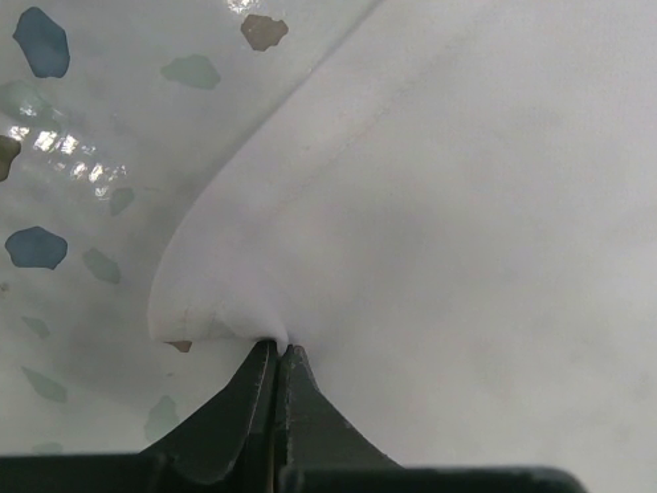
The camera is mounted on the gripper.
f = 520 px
<question>Estimate how far from the lens the spot at (39, 123) is. In m, please. A rough figure will do.</question>
<answer>0.13</answer>
<question>please estimate depth for the spot at (342, 105)
In m, please. A rough figure will do.</question>
<answer>0.13</answer>
<question>distance the spot at (39, 123) and the spot at (61, 244)
In m, please. A rough figure will do.</question>
<answer>0.03</answer>
<question>Estimate how far from the lens the spot at (61, 244) is. In m, please. A rough figure will do.</question>
<answer>0.13</answer>
